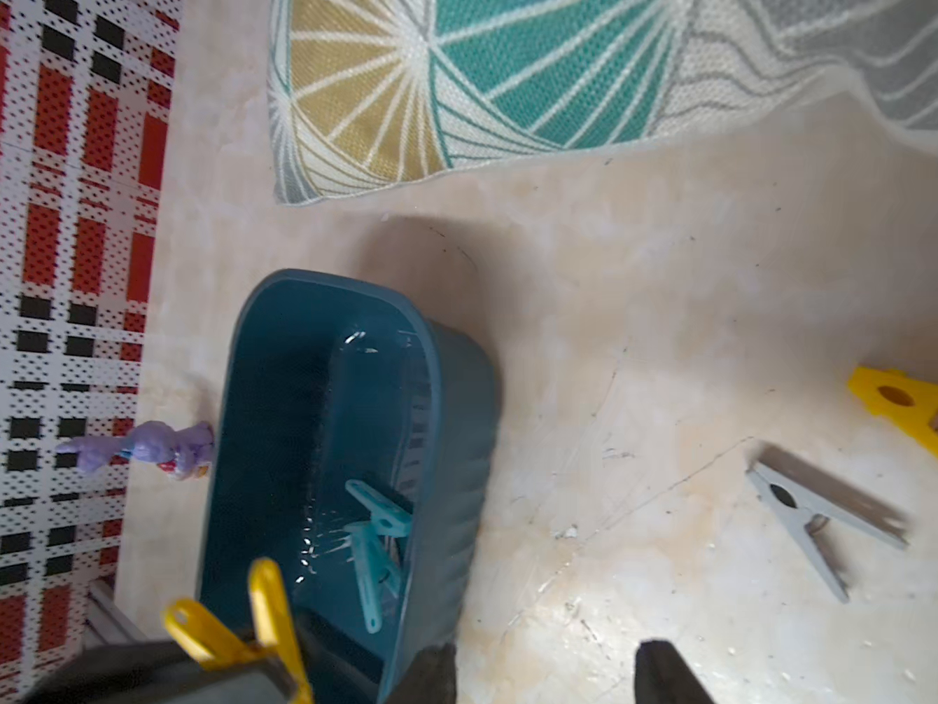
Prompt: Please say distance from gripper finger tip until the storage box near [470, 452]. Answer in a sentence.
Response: The gap between the jaw tips and the storage box near [470, 452] is about 0.143 m.

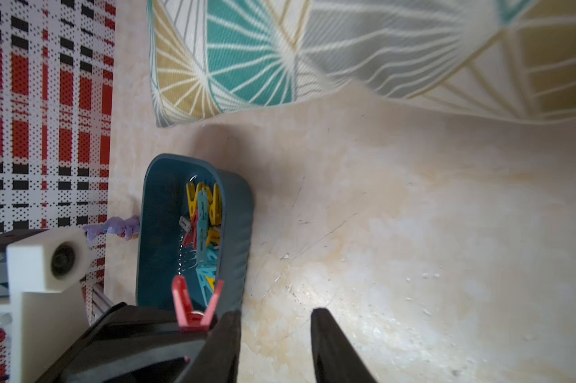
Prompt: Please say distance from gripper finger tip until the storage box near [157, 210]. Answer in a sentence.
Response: The gap between the jaw tips and the storage box near [157, 210] is about 0.301 m.

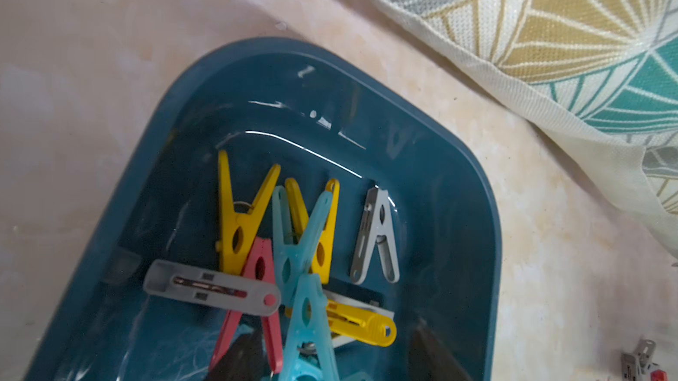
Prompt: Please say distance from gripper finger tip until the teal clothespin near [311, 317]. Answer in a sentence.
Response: The gap between the jaw tips and the teal clothespin near [311, 317] is about 0.042 m.

